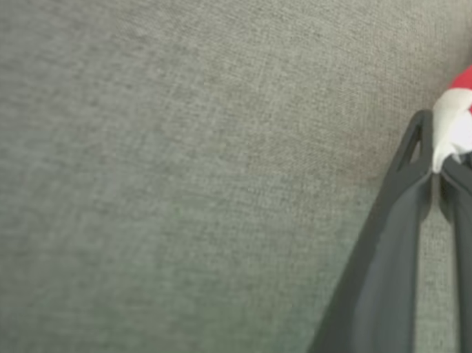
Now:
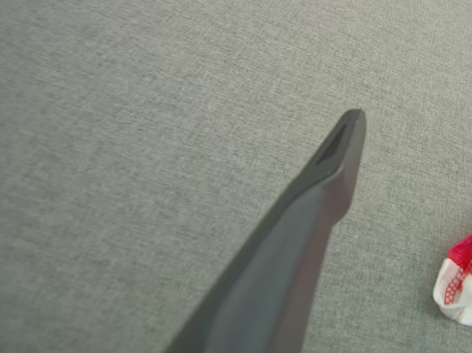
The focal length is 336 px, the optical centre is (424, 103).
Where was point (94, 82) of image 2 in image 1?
out of view
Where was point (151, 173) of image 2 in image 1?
out of view
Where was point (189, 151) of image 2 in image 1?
out of view
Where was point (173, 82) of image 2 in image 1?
out of view
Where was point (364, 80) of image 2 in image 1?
[138, 28]
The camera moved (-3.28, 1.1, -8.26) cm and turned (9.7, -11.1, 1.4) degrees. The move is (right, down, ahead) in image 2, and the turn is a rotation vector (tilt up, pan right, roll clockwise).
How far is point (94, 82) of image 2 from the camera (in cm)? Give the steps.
In image 1: out of view, so can't triangulate
Depth ≈ 13.9 cm
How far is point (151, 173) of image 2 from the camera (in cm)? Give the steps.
In image 1: out of view, so can't triangulate
Depth ≈ 13.1 cm
